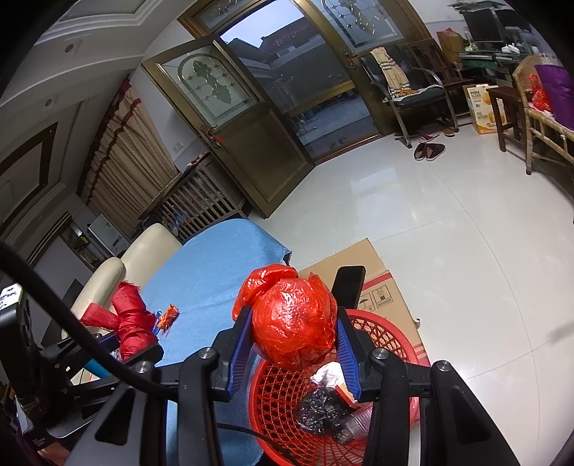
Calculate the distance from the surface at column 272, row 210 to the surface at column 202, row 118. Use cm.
Measured point to point, the surface at column 272, row 210 and the surface at column 202, row 118 are 122.4 cm apart.
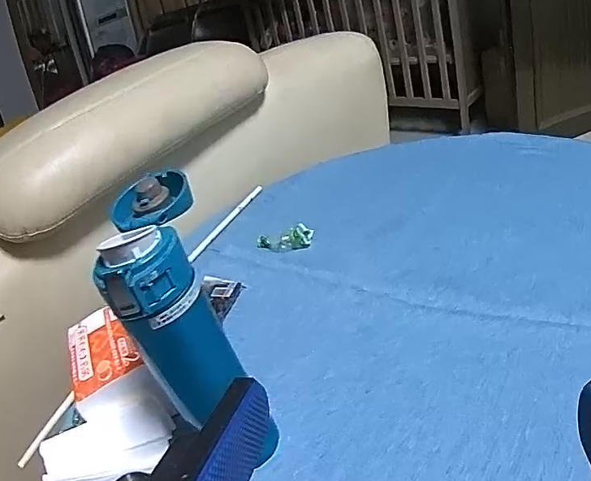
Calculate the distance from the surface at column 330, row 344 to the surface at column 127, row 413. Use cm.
Measured point to point, the surface at column 330, row 344 and the surface at column 127, row 413 are 20.9 cm apart.
